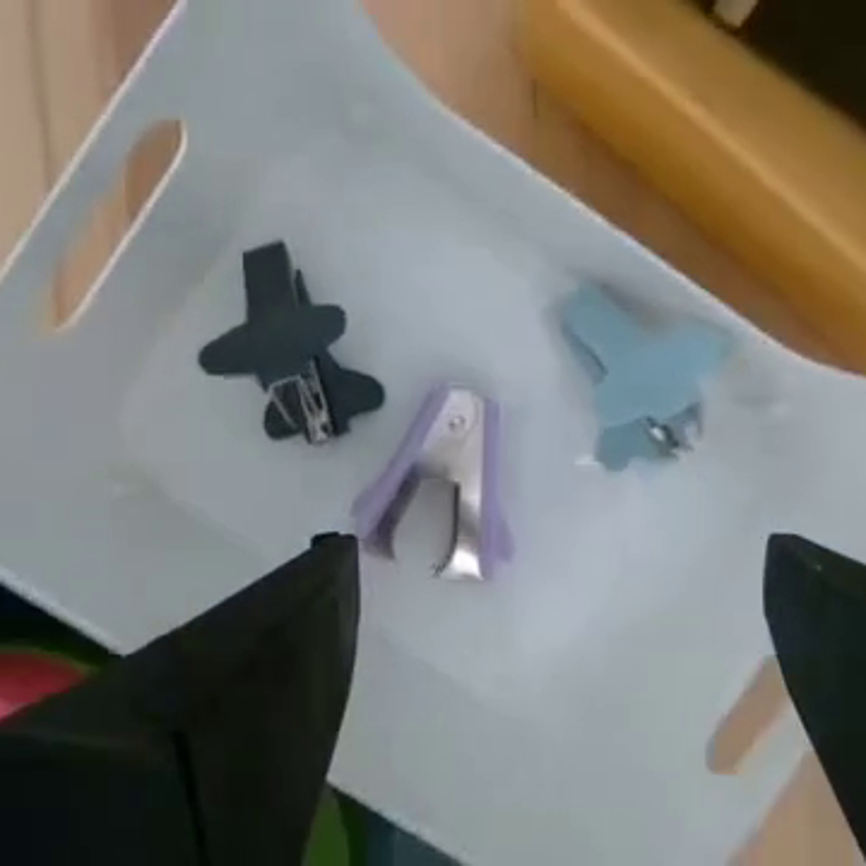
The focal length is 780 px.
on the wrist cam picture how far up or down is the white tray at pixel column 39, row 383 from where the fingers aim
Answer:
up: 0.6 cm
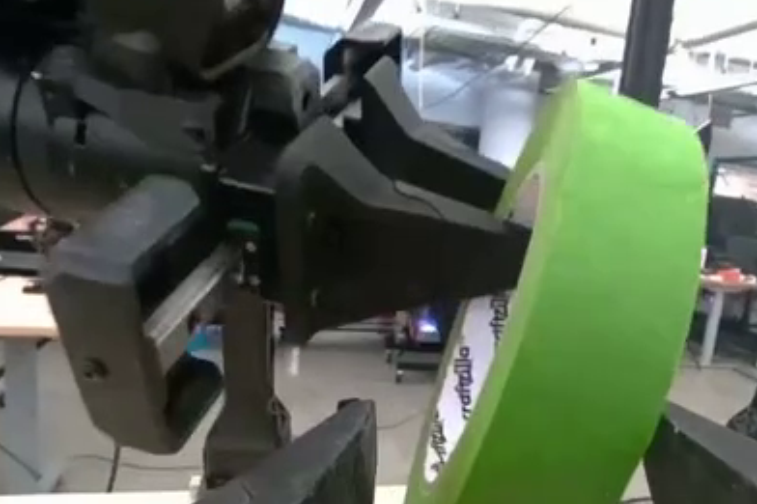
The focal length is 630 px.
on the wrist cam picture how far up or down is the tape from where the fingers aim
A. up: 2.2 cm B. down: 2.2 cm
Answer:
A
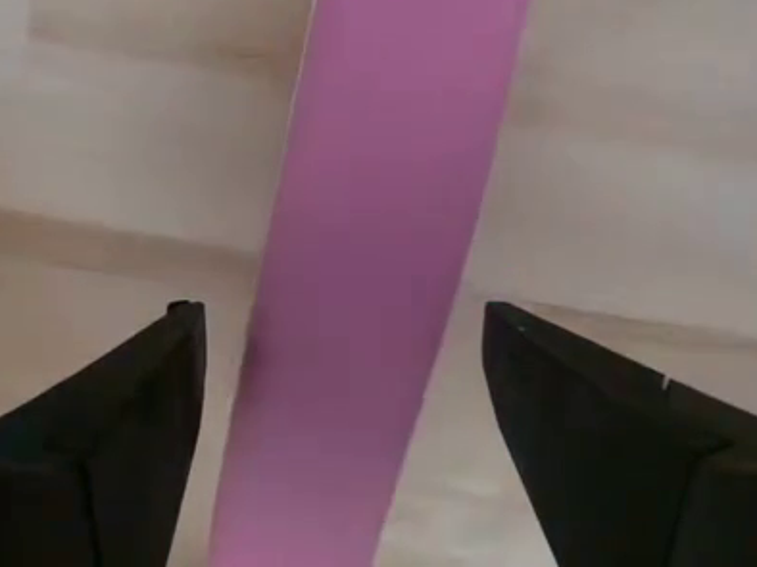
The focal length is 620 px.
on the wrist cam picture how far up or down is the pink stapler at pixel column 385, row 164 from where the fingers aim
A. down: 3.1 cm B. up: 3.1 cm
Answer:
B
